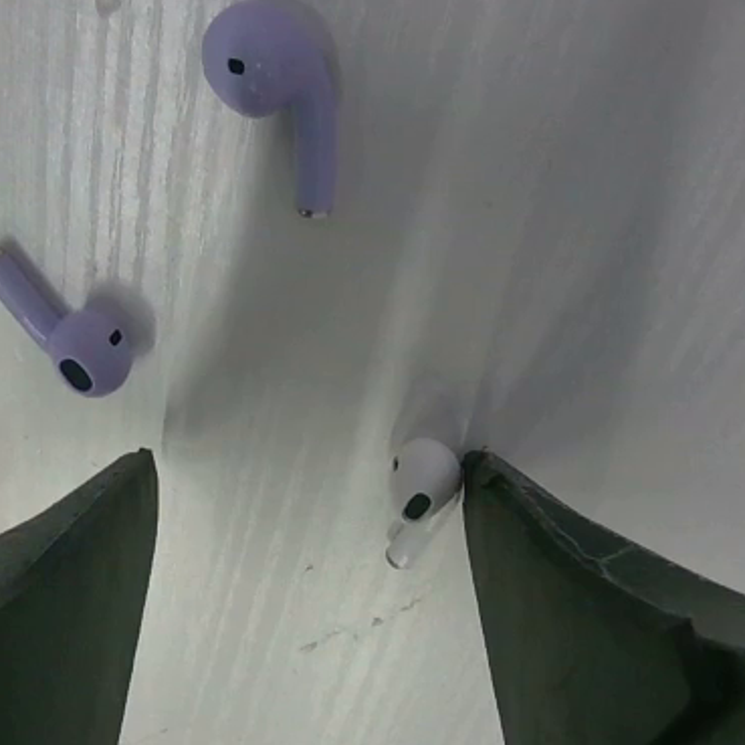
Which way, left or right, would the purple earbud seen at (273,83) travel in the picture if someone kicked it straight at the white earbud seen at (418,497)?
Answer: right
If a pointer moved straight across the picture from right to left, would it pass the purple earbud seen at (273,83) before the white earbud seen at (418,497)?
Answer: no
